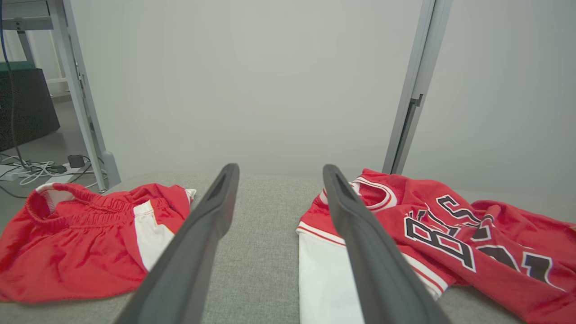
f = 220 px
Query: the depth at the spot at pixel <226, 221>?
Result: It's about 0.085 metres away.
Query: Please report the distance between the lens and the spot at pixel <432, 281>.
Result: About 0.207 metres.
Query: Which of the spot at pixel <277, 160> or the spot at pixel <381, 74> is the shorter distance from the camera?
Result: Pretty sure it's the spot at pixel <381, 74>.
Query: How far is the spot at pixel <226, 221> located from the spot at pixel <277, 160>?
Result: My estimate is 0.642 metres.
